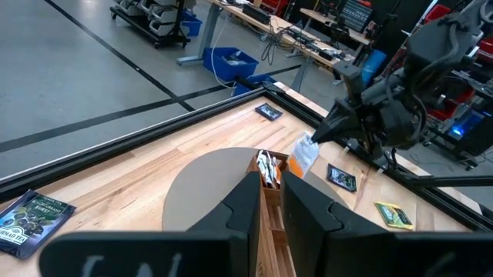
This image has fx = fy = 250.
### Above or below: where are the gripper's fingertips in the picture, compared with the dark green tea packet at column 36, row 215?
The gripper's fingertips appear above the dark green tea packet at column 36, row 215 in the picture.

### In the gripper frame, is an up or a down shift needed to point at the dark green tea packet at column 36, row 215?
Move down.

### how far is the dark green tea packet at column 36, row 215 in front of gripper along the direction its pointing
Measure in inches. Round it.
I'd say 6 in.

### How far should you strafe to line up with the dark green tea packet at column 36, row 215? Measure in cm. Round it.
Estimate: 28 cm left.

